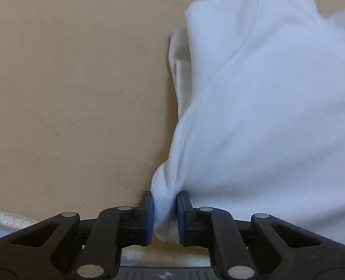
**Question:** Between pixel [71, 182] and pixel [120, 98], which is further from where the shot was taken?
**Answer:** pixel [120, 98]

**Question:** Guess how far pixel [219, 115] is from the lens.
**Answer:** about 15.6 centimeters

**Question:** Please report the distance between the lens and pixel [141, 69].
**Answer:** about 22.3 centimeters

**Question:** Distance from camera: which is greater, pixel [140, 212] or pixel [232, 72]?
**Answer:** pixel [232, 72]

